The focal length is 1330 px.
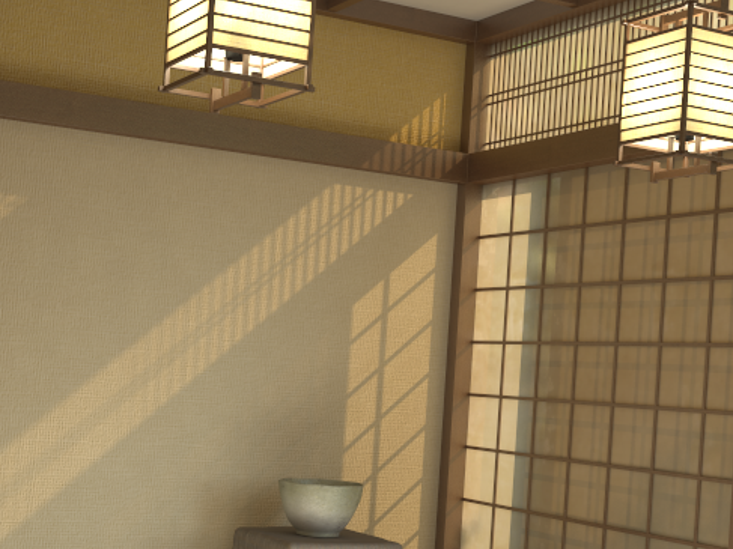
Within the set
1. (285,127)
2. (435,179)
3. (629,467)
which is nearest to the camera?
(629,467)

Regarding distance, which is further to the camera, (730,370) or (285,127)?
(285,127)

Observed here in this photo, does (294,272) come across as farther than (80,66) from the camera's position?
Yes

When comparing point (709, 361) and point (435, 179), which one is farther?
point (435, 179)

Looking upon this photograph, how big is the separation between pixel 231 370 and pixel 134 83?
1.30 meters

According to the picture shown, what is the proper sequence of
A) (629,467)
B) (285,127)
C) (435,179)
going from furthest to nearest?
(435,179) → (285,127) → (629,467)

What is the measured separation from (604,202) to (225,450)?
6.35 ft

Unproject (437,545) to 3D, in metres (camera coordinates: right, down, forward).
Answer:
(0.34, 1.29, 6.32)

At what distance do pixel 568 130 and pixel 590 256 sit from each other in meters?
0.60

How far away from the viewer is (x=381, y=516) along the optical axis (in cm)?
619

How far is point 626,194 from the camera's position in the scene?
5.56 meters

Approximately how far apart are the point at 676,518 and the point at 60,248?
2.68m

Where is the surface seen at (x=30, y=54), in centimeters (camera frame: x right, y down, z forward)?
(-137, -89, 544)

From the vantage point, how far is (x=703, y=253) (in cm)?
515

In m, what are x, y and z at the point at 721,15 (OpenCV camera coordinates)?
(0.81, -0.59, 3.17)

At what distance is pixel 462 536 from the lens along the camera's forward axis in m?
6.31

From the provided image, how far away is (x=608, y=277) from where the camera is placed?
5.60 metres

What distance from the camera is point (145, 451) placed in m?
5.62

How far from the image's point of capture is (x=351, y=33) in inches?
244

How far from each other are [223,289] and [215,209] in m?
0.35

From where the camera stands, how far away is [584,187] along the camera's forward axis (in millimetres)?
5790

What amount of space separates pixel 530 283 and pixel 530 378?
43 centimetres

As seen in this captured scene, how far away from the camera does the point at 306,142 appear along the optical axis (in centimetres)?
599
